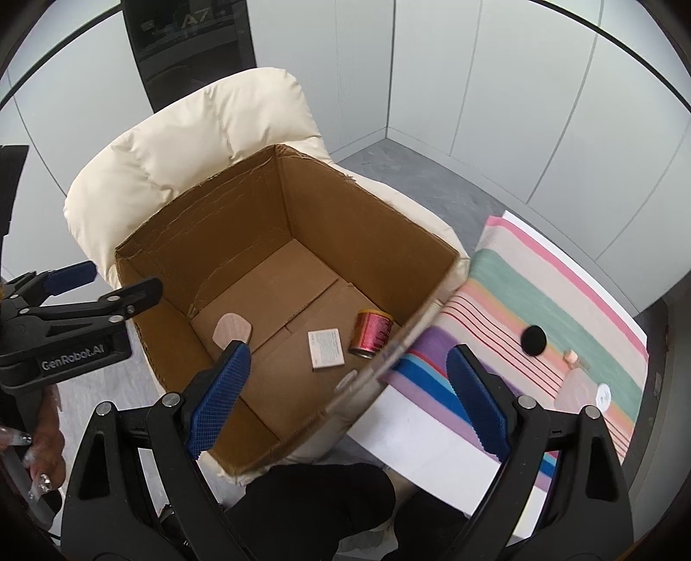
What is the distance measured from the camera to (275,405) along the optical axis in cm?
35.1

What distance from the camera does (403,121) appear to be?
1.276m

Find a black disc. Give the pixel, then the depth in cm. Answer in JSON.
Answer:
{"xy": [534, 340], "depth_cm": 34.7}

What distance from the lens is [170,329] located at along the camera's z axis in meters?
0.280

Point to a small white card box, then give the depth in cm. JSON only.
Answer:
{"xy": [326, 348], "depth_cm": 35.0}

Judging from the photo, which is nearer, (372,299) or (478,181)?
(372,299)

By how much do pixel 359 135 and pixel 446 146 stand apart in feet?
1.509

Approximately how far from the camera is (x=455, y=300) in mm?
397

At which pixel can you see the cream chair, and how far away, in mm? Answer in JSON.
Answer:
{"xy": [194, 134], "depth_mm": 370}

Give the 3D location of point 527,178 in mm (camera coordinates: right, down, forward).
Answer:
(826, -436, 958)

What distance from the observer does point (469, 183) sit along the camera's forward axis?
1230 millimetres

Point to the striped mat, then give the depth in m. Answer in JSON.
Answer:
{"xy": [540, 281], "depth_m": 0.414}

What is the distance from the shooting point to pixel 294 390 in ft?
1.202

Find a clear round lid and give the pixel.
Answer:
(604, 397)

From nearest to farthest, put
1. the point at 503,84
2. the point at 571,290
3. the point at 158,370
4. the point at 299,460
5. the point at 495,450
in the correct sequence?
the point at 495,450 < the point at 158,370 < the point at 299,460 < the point at 571,290 < the point at 503,84

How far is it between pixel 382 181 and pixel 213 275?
3.319 feet

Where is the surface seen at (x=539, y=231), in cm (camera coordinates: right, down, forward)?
(95.9, -21.2, 106.6)

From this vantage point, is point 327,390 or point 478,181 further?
point 478,181

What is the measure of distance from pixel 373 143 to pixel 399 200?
46.70 inches

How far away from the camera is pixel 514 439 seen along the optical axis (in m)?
0.055

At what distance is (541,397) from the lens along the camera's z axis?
0.306 meters

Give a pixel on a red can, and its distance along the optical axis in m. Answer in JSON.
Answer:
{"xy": [372, 332], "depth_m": 0.363}

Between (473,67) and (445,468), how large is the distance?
51.70 inches
